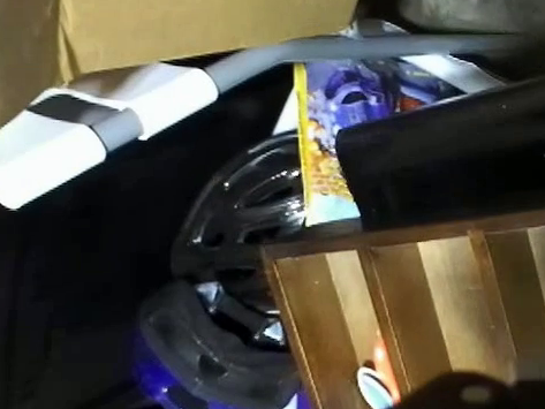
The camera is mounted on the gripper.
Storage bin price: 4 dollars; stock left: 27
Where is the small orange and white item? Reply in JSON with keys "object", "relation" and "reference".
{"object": "small orange and white item", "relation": "in", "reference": "divided tray"}
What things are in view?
Divided tray, helmet, colourful packet, cardboard, white-and-grey object
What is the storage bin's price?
The storage bin costs 4 dollars.
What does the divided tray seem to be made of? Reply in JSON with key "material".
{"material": "wood"}
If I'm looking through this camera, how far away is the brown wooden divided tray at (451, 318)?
465 mm.
